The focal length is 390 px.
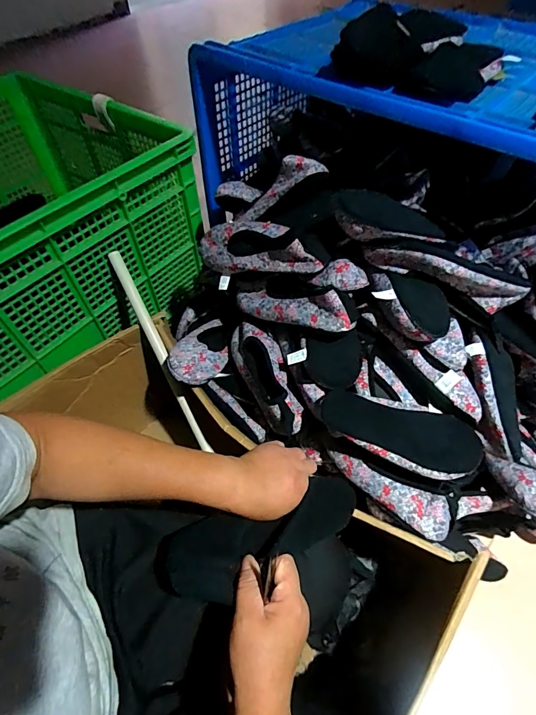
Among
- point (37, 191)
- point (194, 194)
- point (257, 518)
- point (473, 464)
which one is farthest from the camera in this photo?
point (37, 191)

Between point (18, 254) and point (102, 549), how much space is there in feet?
1.632

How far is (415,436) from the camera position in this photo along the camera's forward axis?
0.572m

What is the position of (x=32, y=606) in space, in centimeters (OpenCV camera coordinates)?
(-17.4, 18.5, 27.6)

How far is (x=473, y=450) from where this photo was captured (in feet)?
1.929

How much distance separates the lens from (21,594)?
271mm

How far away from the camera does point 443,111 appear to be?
546mm

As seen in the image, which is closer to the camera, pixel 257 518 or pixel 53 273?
pixel 257 518

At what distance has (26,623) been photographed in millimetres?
269

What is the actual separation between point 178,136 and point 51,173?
0.628 meters

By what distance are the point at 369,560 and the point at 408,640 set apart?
13.4cm

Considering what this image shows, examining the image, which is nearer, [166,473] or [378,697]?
[166,473]

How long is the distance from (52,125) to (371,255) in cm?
96.3

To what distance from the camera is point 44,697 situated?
264 millimetres

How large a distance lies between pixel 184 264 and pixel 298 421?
1.734 feet

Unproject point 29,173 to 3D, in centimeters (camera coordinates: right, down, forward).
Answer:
(-70.0, -53.6, 117.3)

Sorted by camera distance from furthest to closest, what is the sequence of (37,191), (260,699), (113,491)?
1. (37,191)
2. (113,491)
3. (260,699)

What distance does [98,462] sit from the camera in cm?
37.4

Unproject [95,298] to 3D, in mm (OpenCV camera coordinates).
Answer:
(-357, -119, 811)

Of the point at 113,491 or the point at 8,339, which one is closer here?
the point at 113,491

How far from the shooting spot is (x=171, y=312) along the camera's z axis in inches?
40.34

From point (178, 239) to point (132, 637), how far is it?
2.550ft

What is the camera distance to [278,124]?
2.875ft
